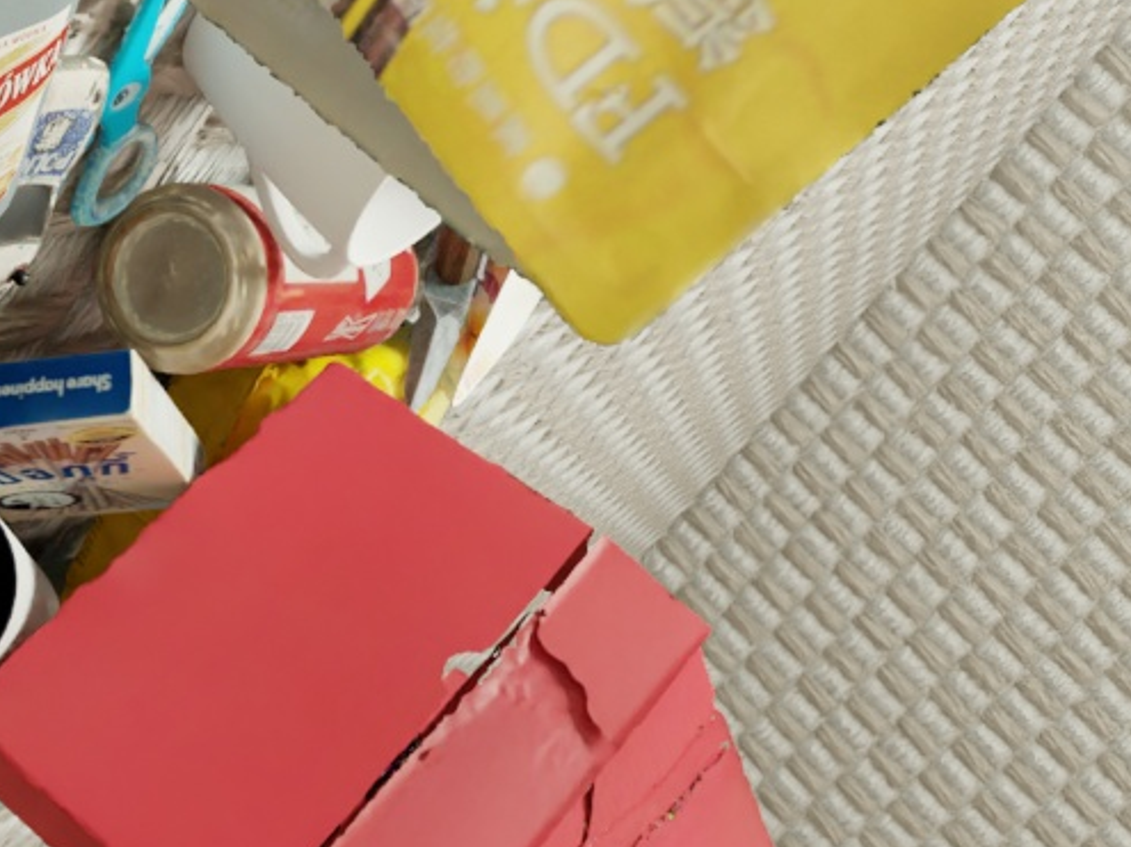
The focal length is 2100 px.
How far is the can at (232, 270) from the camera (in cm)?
79.4
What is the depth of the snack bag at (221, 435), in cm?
95.5
